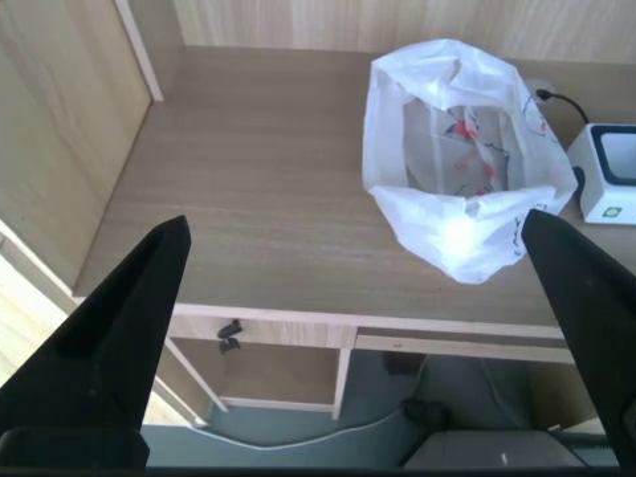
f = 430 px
Point x=131, y=317 is how far from the camera in inches? Round it. Digits only.
Answer: 4
Point x=282, y=252 is how far from the camera in inches? Round it. Digits only.
Answer: 20
Point x=7, y=265 is how far from the camera in inches? Round it. Digits only.
Answer: 16
Point x=111, y=300 is how far from the camera in inches? Round it. Digits only.
Answer: 4
Point x=559, y=282 is how far from the camera in inches? Round it. Digits only.
Answer: 4
Point x=304, y=139 is how far from the camera in inches? Round it. Digits only.
Answer: 25
